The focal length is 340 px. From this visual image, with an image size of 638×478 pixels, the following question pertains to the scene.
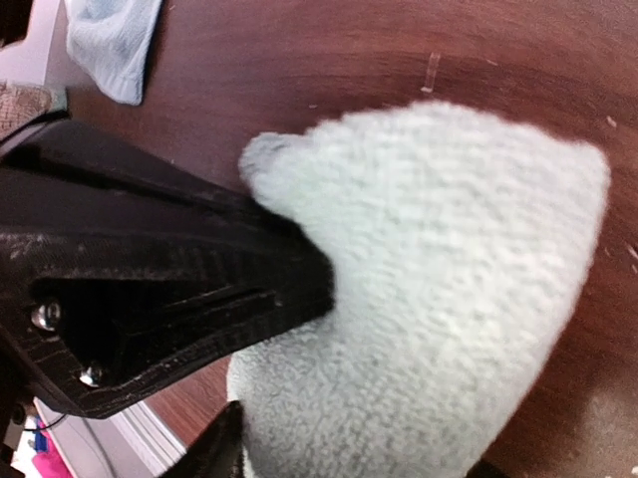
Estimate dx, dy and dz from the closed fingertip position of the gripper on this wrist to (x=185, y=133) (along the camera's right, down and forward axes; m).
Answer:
(-0.061, -0.099, 0.041)

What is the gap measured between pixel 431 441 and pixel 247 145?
10.4cm

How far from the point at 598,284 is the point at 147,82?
20.1 cm

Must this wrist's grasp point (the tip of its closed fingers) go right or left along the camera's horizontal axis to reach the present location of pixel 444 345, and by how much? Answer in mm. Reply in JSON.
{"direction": "right", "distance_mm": 25}

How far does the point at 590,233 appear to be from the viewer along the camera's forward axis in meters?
0.060

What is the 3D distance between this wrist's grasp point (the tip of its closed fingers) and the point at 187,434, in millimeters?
160

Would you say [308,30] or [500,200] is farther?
[308,30]

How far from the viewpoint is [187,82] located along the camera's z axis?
0.418 ft

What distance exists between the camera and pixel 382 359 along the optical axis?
2.91 inches

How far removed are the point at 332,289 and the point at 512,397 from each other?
53 mm

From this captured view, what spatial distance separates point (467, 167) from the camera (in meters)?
0.069

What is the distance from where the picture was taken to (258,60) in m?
0.104

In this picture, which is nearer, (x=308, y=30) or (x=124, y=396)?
(x=124, y=396)

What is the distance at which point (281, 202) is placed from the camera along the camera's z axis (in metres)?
0.081

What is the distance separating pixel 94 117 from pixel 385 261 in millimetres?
238

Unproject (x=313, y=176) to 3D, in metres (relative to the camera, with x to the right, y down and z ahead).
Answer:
(-0.003, -0.015, 0.083)

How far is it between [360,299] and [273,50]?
0.084 m

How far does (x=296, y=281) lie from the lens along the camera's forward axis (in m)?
0.067

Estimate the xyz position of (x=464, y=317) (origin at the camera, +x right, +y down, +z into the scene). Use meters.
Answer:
(0.030, 0.017, 0.068)

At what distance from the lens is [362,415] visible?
0.231 ft

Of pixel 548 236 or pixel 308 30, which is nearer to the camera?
pixel 548 236

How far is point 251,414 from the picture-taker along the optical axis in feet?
0.266

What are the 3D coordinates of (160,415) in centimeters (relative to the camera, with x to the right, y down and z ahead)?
(-12.4, 13.6, 21.1)

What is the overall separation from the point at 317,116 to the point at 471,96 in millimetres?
45

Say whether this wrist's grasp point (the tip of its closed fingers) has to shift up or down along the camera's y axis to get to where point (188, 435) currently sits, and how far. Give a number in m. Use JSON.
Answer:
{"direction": "down", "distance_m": 0.081}
